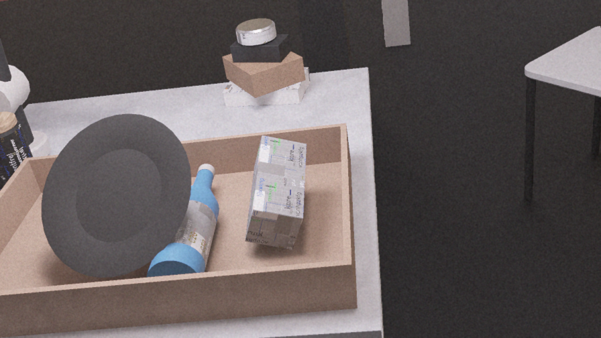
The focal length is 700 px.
Q: Distance from the spot at (265, 133) to the box seen at (265, 74)? Report lengths in meters. Reply in plain English.
A: Somewhere around 0.26 m.
Q: Estimate depth: the can seen at (255, 32). Report lengths in meters. Reply in plain English.
A: Roughly 1.47 m from the viewpoint.
Q: From this vantage point, how far off is the box seen at (265, 74)? Report lengths in meters. Reply in plain English.
A: Somewhere near 1.48 m.
